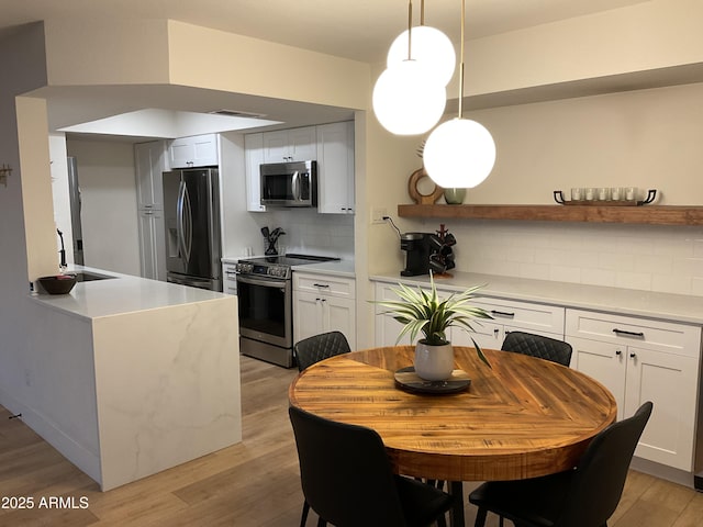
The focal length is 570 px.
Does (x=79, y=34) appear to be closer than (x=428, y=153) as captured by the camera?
No

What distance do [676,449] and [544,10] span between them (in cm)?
235

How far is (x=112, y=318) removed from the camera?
2838 millimetres

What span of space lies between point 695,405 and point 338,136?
313 cm

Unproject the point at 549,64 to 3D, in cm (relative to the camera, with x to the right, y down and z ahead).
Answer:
(114, -115, 328)

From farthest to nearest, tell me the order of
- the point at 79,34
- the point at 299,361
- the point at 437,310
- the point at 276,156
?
the point at 276,156, the point at 79,34, the point at 299,361, the point at 437,310

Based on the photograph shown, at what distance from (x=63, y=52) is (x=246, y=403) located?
2.48 m

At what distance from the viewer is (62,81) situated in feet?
10.1

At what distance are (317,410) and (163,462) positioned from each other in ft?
5.15

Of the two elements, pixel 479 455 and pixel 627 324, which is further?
pixel 627 324

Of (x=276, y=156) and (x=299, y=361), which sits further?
(x=276, y=156)

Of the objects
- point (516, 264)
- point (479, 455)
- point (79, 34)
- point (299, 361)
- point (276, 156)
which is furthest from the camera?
point (276, 156)

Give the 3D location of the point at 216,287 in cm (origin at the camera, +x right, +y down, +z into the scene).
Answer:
(-131, 23, 554)

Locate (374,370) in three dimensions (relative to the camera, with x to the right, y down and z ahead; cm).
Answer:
(9, 45, 238)

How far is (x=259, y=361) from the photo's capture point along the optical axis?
5.05 metres

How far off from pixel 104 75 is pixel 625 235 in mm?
3200

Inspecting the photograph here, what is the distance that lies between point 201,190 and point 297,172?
1.11m

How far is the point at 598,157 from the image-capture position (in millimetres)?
3641

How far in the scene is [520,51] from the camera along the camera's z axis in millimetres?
3389

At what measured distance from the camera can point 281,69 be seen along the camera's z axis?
3.59 m

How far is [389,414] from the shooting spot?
74.8 inches

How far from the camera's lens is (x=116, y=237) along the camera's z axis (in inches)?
258

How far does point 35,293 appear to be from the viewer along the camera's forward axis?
3.43m
